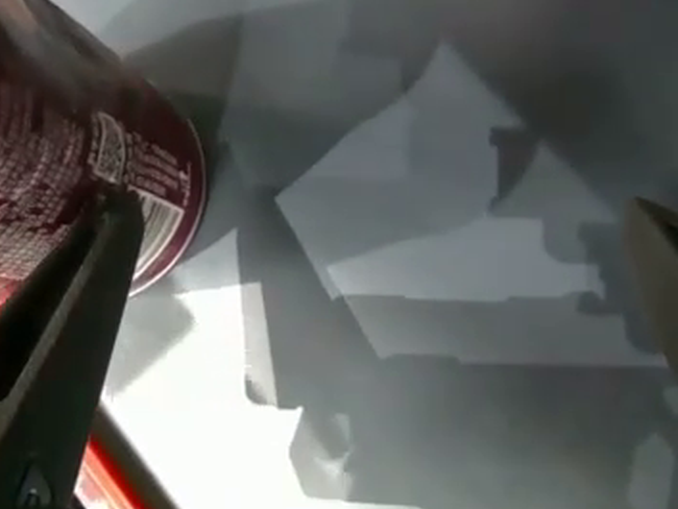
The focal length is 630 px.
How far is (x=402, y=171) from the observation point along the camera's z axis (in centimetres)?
18.6

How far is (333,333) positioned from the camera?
7.17 inches

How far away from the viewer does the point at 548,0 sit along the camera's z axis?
0.189m

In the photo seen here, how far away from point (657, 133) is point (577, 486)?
10.2cm

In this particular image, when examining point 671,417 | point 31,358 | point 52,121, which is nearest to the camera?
point 31,358

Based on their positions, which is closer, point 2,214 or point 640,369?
point 2,214

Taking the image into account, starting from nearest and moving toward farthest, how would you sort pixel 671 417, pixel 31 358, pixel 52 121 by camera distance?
1. pixel 31 358
2. pixel 52 121
3. pixel 671 417

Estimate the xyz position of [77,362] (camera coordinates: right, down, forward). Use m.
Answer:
(-0.038, 0.016, 0.092)

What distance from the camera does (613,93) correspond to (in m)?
0.183

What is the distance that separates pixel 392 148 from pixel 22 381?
5.20 inches

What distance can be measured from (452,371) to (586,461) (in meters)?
0.043

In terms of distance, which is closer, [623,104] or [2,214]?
[2,214]

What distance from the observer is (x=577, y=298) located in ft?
0.577

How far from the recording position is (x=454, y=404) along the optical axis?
17.5 centimetres

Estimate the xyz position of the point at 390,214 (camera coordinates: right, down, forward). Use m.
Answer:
(0.015, -0.012, 0.185)

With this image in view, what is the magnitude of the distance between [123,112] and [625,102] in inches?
5.51

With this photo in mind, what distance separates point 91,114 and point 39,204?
0.021 meters

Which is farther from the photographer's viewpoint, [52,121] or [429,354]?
[429,354]

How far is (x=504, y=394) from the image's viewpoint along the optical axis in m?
0.174

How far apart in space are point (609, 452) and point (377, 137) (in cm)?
11.0

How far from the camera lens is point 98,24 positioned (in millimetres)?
207

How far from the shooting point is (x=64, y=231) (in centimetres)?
11.8

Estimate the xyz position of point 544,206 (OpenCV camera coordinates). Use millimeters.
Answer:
(59, -14, 180)
